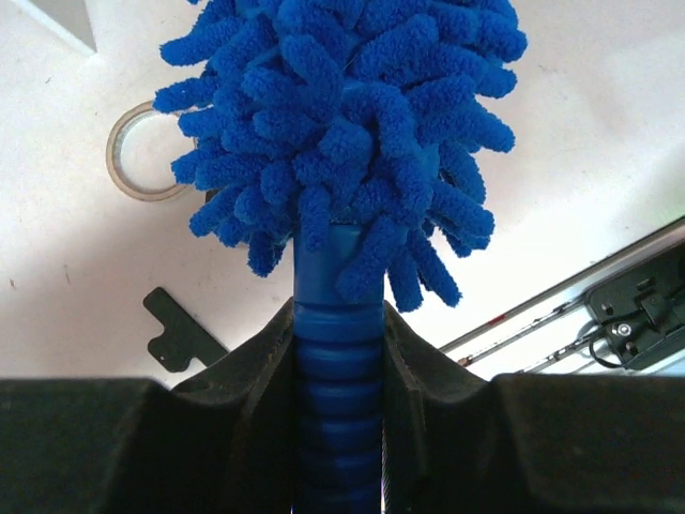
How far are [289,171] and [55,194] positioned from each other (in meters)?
0.392

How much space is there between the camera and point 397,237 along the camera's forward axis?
0.104 meters

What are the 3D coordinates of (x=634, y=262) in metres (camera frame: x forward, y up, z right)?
(0.333, -0.005, 0.233)

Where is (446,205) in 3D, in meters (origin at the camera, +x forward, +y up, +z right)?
(0.107, 0.013, 0.027)

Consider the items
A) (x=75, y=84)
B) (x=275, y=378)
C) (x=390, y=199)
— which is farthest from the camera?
(x=75, y=84)

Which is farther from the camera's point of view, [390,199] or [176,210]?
[176,210]

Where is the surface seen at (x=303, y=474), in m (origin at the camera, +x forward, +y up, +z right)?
(0.110, -0.058, -0.010)

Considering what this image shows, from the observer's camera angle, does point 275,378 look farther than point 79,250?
No

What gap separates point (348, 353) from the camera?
0.108m

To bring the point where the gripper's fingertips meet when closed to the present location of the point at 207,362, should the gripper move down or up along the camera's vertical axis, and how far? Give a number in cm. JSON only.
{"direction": "down", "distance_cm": 7.2}

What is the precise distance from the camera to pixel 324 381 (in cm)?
10.8

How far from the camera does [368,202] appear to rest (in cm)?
10.1

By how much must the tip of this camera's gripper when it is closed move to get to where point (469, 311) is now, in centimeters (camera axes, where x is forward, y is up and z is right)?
(19.7, -2.7, 10.6)

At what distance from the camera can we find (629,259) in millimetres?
334

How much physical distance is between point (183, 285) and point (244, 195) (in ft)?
0.977

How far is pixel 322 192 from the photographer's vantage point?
10.1 centimetres

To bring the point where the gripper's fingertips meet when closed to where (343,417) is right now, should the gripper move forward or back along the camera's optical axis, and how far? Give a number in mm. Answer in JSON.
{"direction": "back", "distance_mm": 42}

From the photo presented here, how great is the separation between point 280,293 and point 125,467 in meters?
0.335

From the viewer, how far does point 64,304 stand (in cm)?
38.5

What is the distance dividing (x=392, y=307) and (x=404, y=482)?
59 millimetres

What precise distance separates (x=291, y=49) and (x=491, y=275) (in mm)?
294

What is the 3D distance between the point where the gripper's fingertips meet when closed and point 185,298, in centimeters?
26.4

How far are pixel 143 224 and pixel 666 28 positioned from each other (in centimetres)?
47.5

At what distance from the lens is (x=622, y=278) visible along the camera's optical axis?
12.85 inches

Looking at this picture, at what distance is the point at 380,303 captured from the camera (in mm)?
114

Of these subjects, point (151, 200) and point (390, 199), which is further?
point (151, 200)

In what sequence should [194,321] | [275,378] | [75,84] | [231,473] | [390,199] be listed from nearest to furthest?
[231,473], [275,378], [390,199], [194,321], [75,84]
